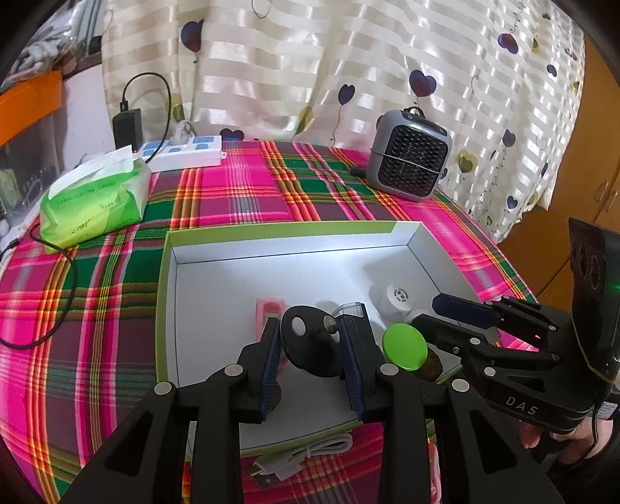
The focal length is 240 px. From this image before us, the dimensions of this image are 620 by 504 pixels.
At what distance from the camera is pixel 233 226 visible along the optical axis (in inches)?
6.61

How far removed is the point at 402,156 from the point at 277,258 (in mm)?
241

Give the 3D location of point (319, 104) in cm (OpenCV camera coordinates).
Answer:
(1.7, -28.8, 36.4)

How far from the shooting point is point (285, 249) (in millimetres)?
201

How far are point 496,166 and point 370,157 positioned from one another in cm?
67.1

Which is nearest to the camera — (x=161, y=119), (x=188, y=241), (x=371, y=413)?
(x=371, y=413)

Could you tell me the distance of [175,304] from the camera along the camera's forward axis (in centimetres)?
15.1

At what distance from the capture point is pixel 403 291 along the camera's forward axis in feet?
0.597

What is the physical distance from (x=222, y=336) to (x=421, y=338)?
0.132m

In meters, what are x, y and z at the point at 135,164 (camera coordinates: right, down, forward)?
(-0.192, -0.109, 0.195)

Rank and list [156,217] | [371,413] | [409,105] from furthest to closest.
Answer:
[409,105] → [156,217] → [371,413]

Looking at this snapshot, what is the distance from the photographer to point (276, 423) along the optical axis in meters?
0.114

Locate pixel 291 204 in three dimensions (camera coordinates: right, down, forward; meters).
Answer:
(-0.021, -0.068, 0.272)

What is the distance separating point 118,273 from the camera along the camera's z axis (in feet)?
0.506

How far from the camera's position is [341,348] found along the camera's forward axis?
0.356 feet

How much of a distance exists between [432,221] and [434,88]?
0.334 meters

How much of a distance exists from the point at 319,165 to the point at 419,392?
0.373m

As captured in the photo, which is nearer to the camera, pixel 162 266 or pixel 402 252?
pixel 162 266

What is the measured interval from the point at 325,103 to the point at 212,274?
1.210 feet

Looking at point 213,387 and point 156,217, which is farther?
point 156,217

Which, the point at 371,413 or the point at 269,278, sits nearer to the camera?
the point at 371,413

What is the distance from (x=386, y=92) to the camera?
38.1 cm

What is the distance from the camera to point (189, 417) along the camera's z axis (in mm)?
62
